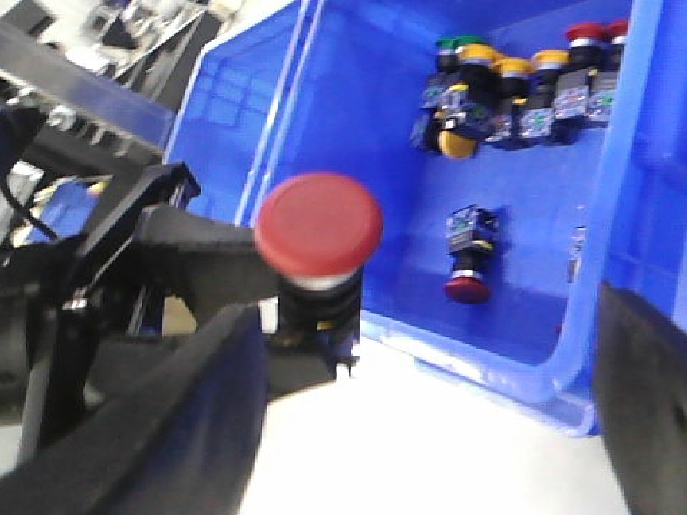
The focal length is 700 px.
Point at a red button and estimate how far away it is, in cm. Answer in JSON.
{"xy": [319, 228], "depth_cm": 20.8}
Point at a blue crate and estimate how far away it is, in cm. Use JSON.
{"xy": [233, 104], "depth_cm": 110.6}
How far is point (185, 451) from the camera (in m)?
0.082
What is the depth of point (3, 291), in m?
0.233
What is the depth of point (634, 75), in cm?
31.4
